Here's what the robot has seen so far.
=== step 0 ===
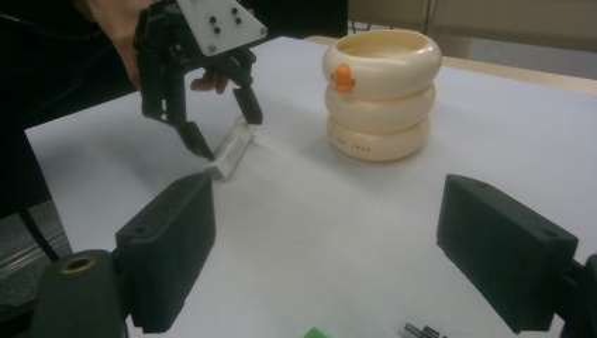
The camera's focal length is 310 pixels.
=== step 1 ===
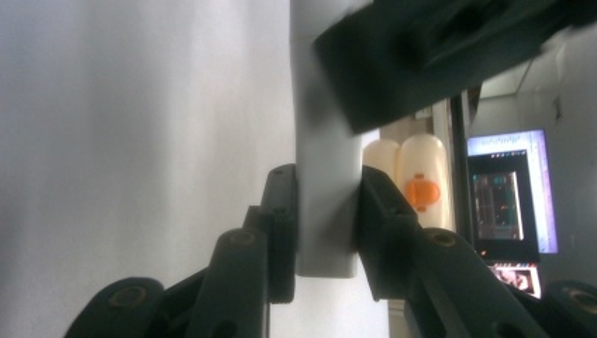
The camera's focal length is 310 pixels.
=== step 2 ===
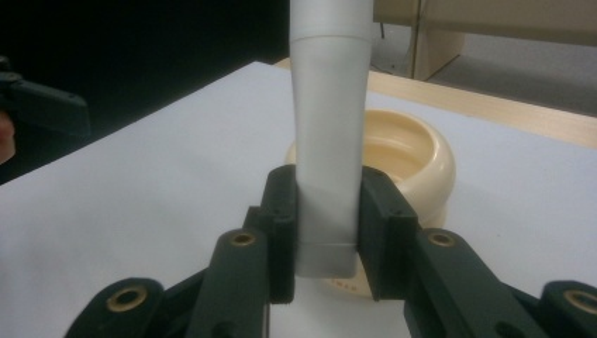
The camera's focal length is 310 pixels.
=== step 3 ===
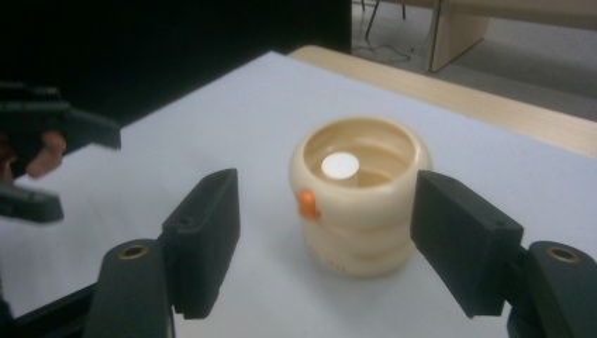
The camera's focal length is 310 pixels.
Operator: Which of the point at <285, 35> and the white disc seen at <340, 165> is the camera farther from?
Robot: The point at <285, 35>.
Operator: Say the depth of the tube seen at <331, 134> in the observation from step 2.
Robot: About 8.5 cm.
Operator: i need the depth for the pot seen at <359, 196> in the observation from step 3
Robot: About 18.7 cm.
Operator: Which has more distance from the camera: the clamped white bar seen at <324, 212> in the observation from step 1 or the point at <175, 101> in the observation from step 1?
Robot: The point at <175, 101> in the observation from step 1.
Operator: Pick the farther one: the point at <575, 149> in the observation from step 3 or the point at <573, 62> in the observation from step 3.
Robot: The point at <573, 62> in the observation from step 3.
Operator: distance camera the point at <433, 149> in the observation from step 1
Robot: About 22.1 cm.
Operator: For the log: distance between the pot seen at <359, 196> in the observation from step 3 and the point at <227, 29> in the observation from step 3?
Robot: About 74.2 cm.
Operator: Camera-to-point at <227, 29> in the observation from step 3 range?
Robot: About 78.5 cm.
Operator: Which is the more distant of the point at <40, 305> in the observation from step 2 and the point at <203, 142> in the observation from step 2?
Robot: The point at <203, 142> in the observation from step 2.
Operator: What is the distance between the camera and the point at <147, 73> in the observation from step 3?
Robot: About 68.4 cm.
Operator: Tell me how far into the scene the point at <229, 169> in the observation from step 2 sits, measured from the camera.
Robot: About 34.4 cm.
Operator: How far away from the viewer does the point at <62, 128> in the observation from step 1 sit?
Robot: About 9.3 cm.
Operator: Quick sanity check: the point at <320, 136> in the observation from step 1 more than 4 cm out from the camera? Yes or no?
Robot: Yes.
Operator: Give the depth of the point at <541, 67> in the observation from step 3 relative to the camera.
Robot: About 161.8 cm.
